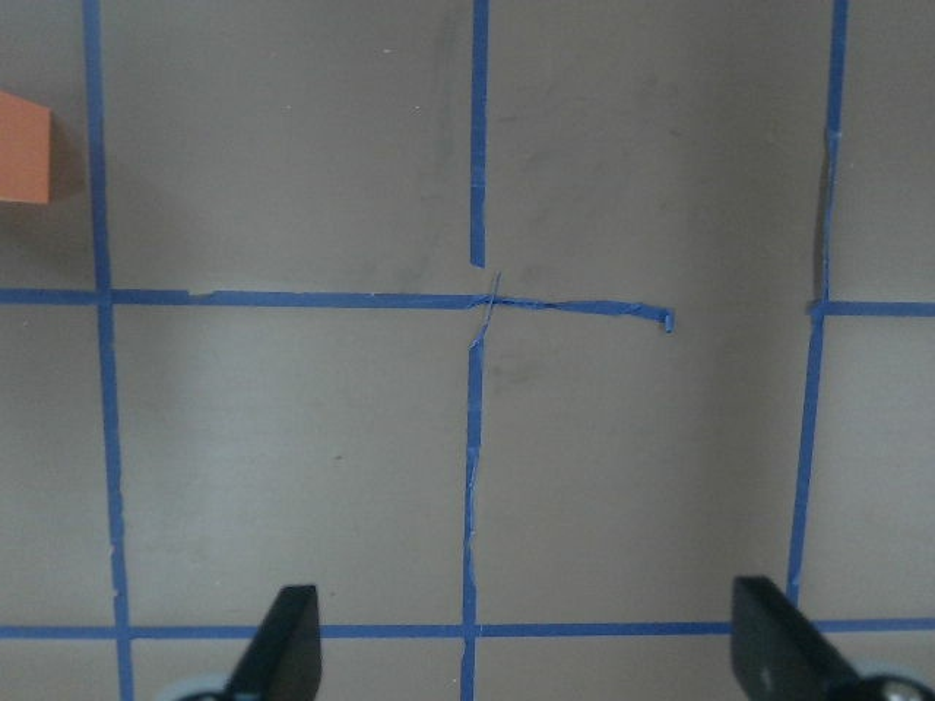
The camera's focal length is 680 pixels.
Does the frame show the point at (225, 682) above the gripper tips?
no
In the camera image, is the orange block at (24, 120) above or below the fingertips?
above
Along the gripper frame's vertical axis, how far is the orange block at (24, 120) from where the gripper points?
16.9 centimetres up
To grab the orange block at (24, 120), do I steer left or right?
left
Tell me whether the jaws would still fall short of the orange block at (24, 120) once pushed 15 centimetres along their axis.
yes
